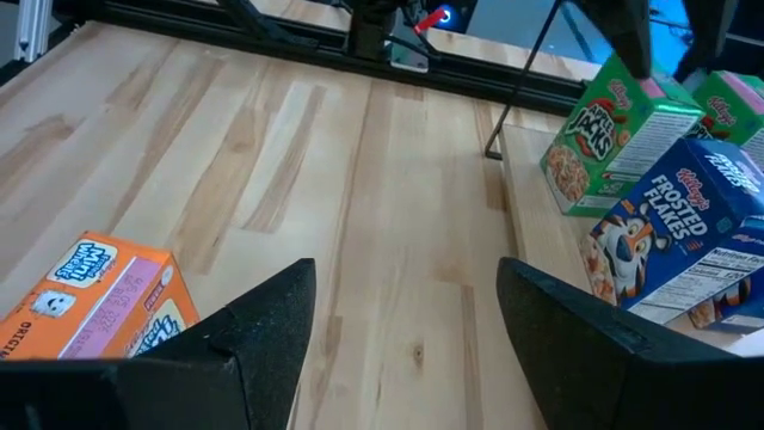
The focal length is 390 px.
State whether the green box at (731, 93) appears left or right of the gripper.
right
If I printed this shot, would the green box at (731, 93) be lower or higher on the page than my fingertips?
higher
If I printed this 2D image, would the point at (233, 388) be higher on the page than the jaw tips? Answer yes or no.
no
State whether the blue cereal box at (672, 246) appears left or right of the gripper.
right
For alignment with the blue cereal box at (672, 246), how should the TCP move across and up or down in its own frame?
right: 0.17 m and down: 0.05 m
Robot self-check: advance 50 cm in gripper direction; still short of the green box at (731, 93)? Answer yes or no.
no
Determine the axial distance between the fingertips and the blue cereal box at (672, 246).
0.12 m
